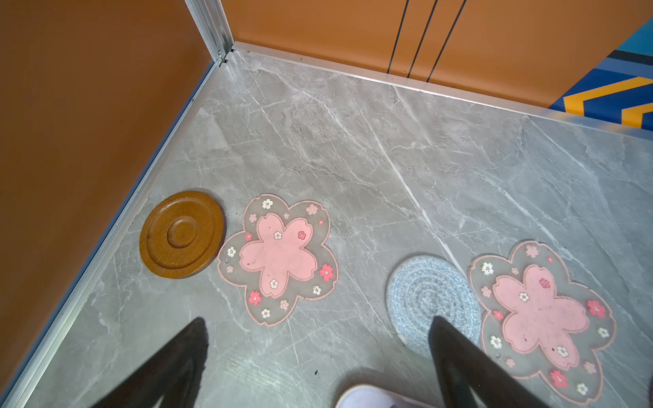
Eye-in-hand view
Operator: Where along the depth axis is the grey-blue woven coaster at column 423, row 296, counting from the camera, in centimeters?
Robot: 26.9
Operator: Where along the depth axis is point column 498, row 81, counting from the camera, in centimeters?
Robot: 38.0
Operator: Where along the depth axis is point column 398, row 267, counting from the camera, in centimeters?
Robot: 28.2
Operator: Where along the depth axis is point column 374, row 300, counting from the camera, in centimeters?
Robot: 27.4
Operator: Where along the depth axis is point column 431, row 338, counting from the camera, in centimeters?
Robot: 9.5
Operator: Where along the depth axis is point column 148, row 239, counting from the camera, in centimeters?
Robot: 30.0
